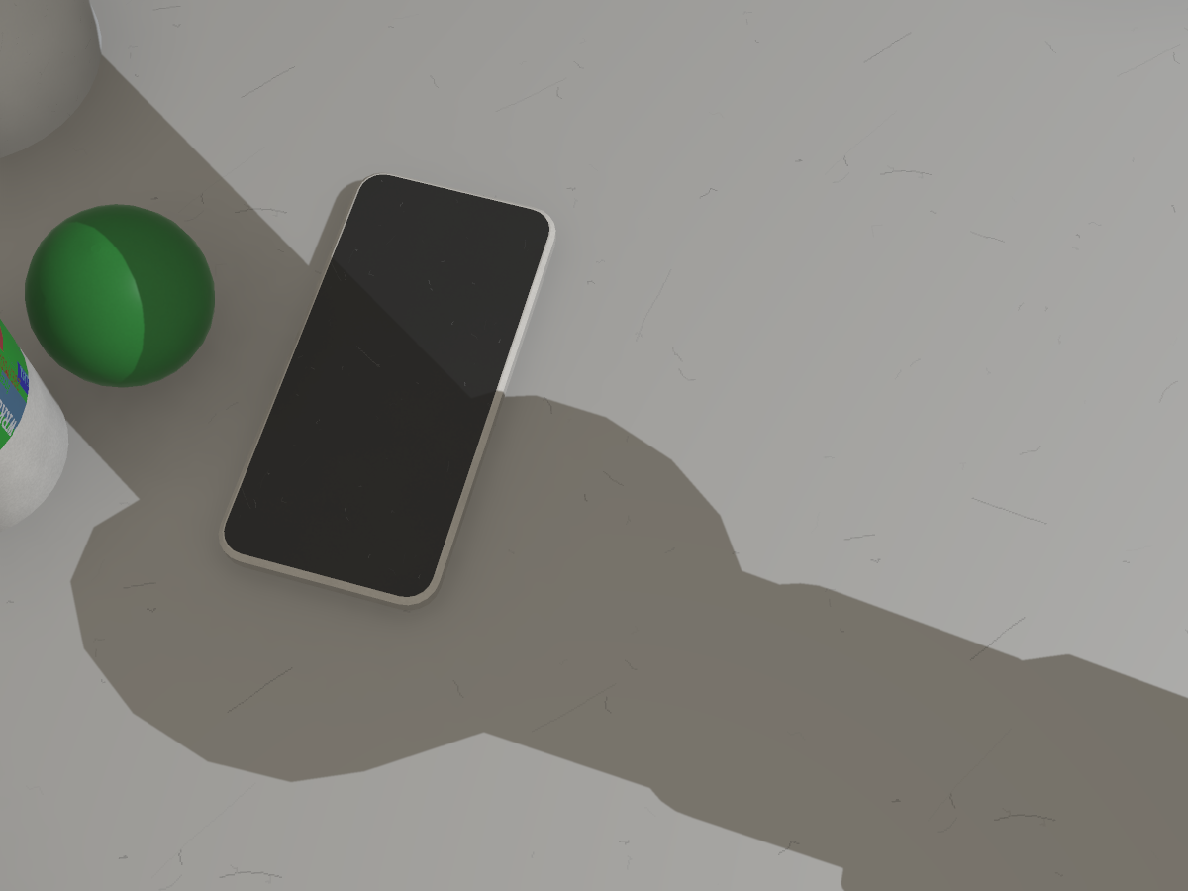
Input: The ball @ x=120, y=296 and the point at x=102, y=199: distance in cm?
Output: 9.0 cm
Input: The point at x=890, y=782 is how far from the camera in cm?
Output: 46.1 cm
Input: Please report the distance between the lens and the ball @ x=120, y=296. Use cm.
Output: 46.6 cm
